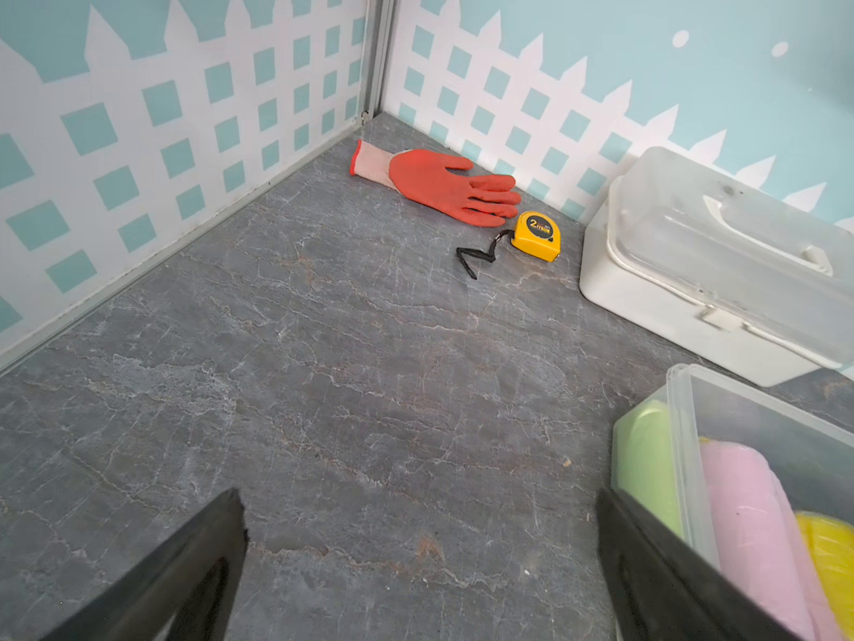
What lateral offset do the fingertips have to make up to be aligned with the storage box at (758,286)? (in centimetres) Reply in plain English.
Around 33.1 cm right.
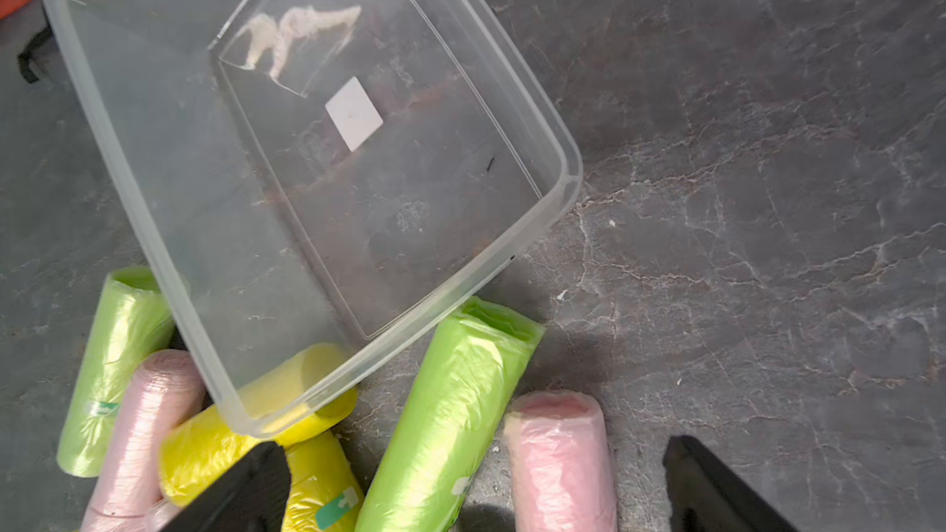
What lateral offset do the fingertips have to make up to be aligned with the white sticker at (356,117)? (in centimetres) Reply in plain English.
Around 8.4 cm left.
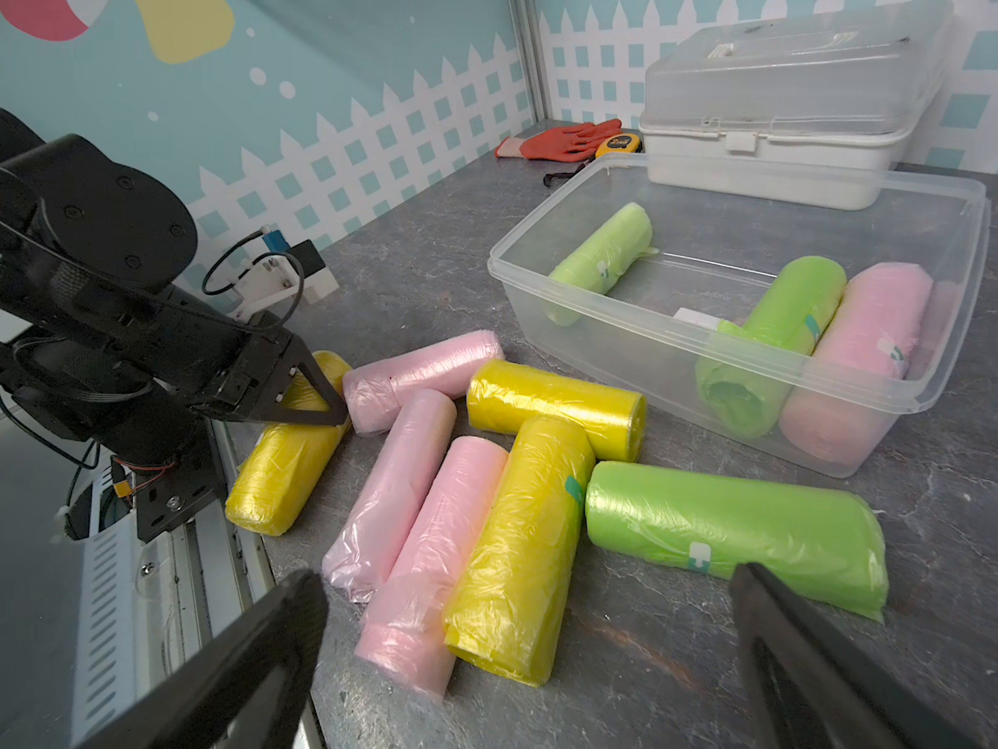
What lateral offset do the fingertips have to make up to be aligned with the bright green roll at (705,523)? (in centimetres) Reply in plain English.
Around 9.5 cm right.
